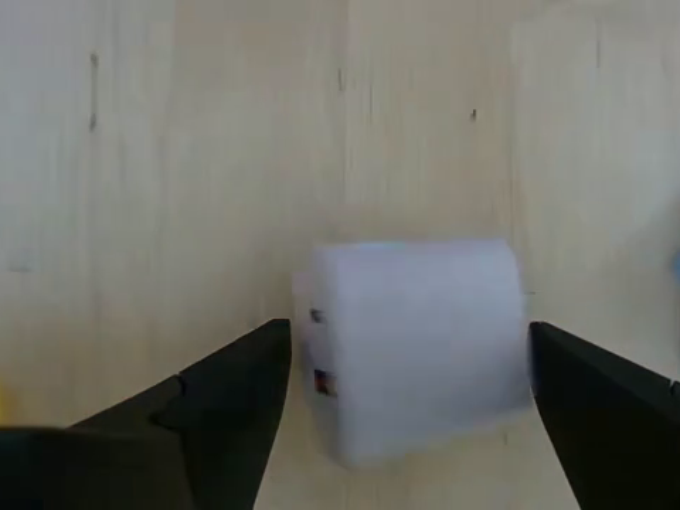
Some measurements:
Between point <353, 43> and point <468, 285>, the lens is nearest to point <468, 285>.
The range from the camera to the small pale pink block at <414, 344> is 94 mm.
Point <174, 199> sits 123 mm from the camera.
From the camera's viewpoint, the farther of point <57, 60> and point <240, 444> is point <57, 60>.
